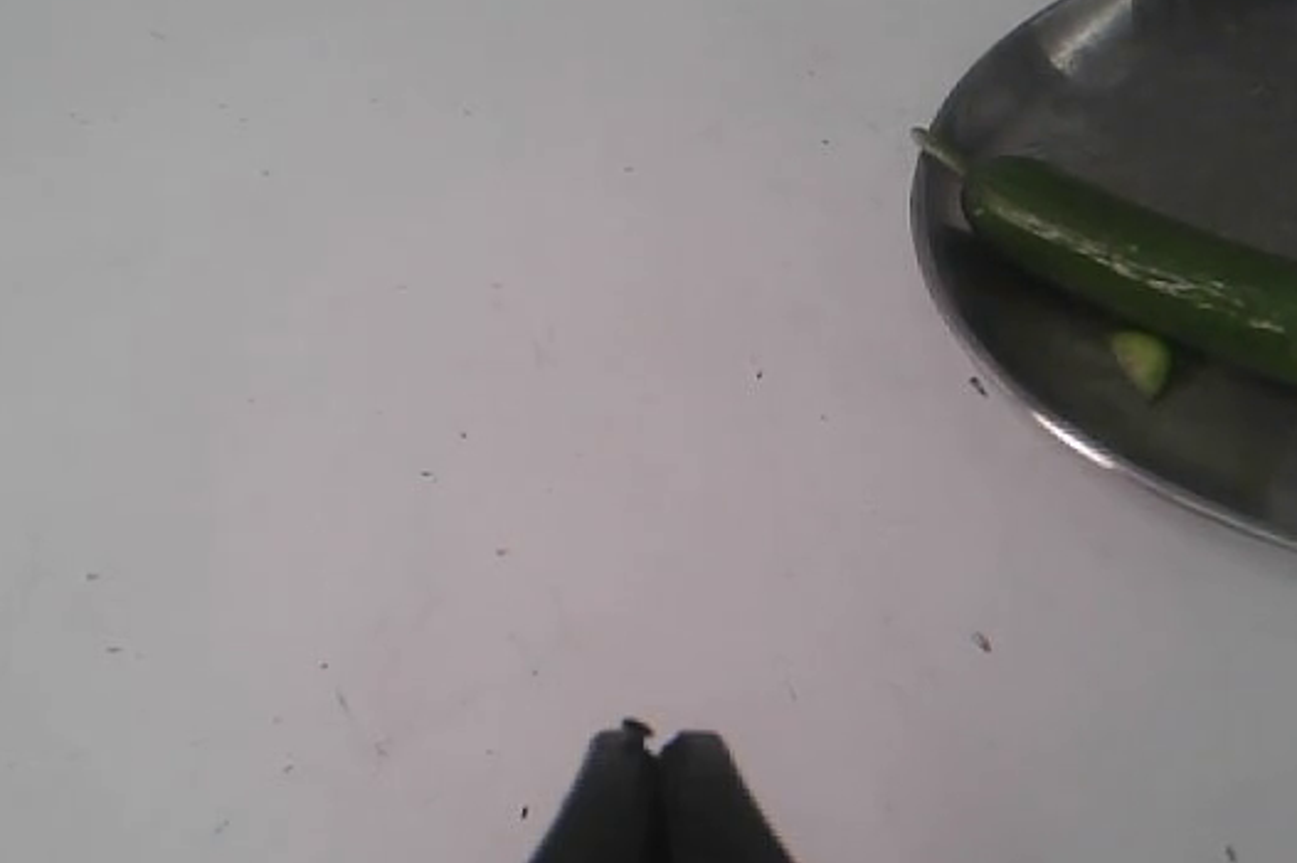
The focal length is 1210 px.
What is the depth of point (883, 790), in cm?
22.7
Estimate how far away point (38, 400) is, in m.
0.35
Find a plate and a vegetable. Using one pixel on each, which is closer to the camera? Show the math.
Plate: at (1253, 102), depth ≈ 35.0 cm
Vegetable: at (1271, 316), depth ≈ 26.2 cm
Compare the depths: 26.2 < 35.0
Closer to the camera: vegetable
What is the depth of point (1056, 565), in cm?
25.6
